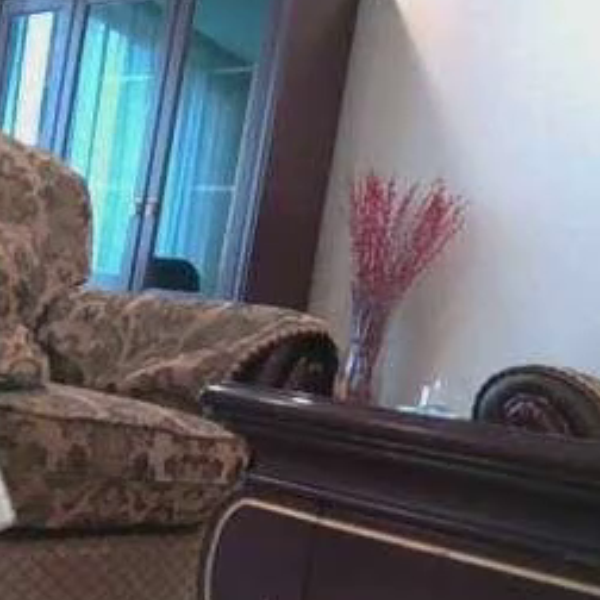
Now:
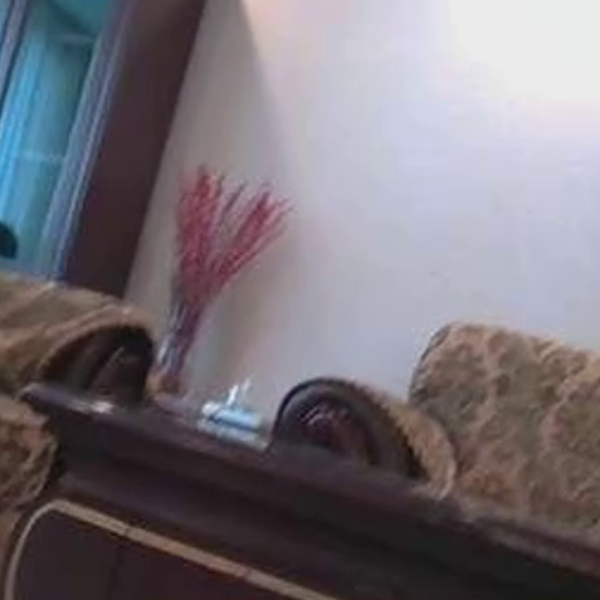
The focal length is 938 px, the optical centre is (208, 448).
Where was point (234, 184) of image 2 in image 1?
[406, 186]
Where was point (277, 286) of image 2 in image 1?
[462, 284]
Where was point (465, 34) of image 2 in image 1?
out of view
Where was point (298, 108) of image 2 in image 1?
[465, 99]
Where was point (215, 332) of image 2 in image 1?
[402, 338]
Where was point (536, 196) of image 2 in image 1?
out of view
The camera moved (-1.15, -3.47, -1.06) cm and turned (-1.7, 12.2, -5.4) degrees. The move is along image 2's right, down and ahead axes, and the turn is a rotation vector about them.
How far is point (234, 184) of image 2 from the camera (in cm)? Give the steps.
Match in image 1: (406, 186)
Lens distortion: small
Without the rotation = (406, 186) rotated by (1.7, -12.2, 5.4) degrees = (229, 173)
Shift in y = 173 - 184 = -11 px
Pixels from centre = 173 - 448 = -275 px
Depth = (focal length * move down - pixels from centre * move ahead) / shift = (938 * (-3.47) - (-275) * (-1.06)) / (-11) = (-3254.86 - 291.5) / (-11) = -3546.36 / (-11) = 322.4 cm
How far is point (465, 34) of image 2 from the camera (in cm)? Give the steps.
Match in image 1: out of view, so can't triangulate
Depth by eye: about 295.6 cm
